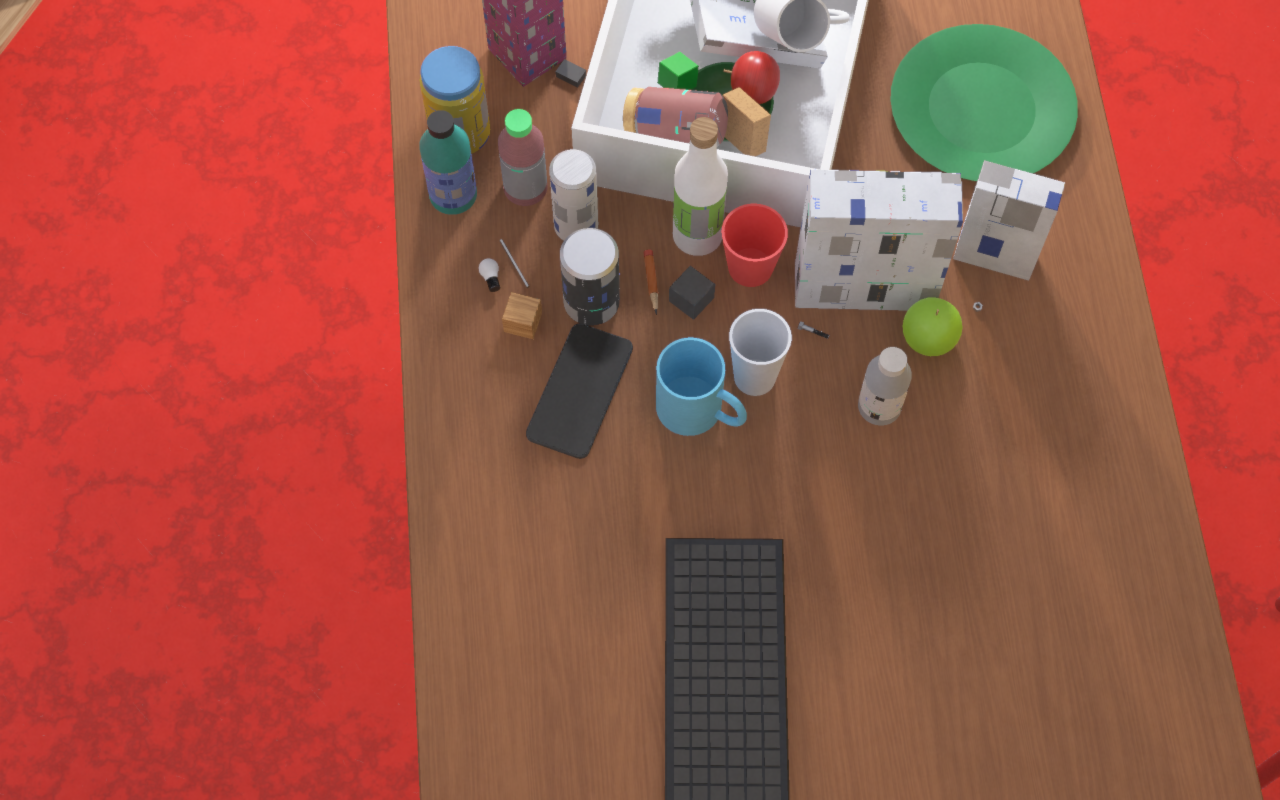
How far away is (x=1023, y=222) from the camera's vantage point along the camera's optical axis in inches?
81.47

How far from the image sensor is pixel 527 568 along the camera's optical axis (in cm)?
203.0

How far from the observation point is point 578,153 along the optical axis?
209.3 centimetres

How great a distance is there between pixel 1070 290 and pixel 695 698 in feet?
2.199

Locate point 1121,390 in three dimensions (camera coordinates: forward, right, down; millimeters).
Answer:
(2119, 555, -11)

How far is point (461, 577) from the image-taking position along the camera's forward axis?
2.026m

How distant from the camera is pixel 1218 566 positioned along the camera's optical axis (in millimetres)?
2992

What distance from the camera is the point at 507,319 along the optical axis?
211.6 centimetres

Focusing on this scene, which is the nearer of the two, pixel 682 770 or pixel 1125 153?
pixel 682 770

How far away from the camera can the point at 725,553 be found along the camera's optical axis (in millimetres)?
2023

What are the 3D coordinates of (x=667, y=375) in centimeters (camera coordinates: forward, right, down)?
(209.4, 3.1, -2.8)

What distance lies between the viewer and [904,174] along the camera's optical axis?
1989mm

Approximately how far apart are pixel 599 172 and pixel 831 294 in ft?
1.039

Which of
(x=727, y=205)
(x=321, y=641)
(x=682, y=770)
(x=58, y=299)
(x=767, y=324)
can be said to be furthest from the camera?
(x=58, y=299)

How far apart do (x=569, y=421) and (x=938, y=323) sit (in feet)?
1.422

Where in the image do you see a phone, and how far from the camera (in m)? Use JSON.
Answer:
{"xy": [579, 391], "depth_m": 2.109}

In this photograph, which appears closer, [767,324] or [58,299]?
[767,324]

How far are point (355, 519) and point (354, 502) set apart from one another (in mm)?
30

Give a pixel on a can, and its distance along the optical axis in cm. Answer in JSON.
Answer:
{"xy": [573, 192], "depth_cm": 208.3}
